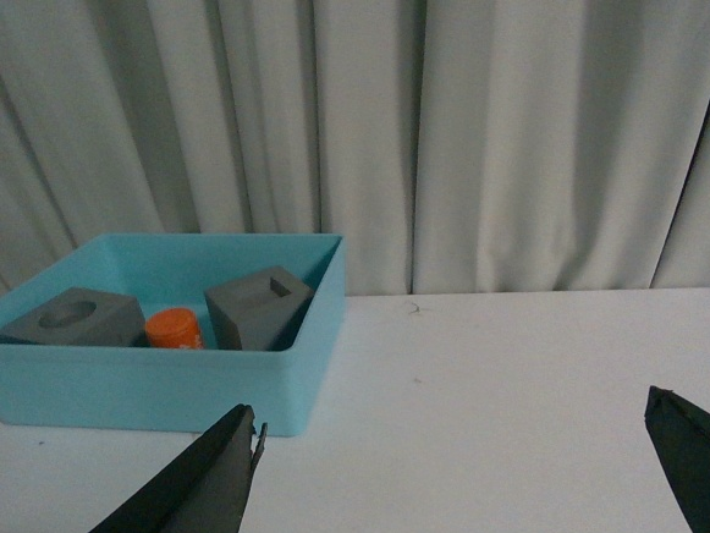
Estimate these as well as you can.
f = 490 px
Operator: How much further along its pointing direction must the tool tip go to reach the level of the orange cylinder at <172, 329>?
Robot: Approx. 30.4 cm.
Operator: Is the recessed cube at <259, 308> positioned to the left or right of the gripper in this frame?
Robot: Left.
Operator: teleop check: sideways distance from claw to the orange cylinder at <172, 329>?
Robot: 21.5 cm left.
Operator: fingertips to the recessed cube at <259, 308>, forward component along the gripper's pointing direction only?
Robot: Approx. 33.8 cm.
